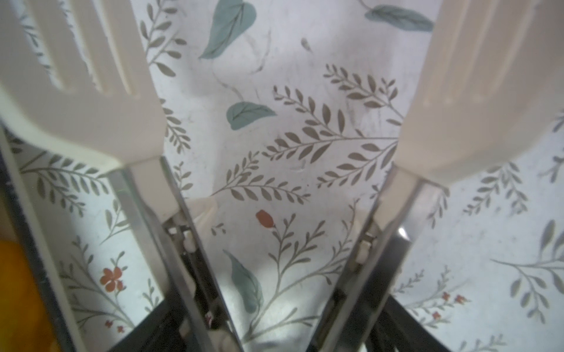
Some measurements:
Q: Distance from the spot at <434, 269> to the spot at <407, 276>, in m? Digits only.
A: 0.014
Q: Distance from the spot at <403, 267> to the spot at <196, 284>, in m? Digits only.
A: 0.095
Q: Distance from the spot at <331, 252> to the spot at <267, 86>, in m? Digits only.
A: 0.082
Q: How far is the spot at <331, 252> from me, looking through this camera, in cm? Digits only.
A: 9.8
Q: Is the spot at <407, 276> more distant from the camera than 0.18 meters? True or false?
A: false
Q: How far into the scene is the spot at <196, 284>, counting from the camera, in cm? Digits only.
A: 7.2
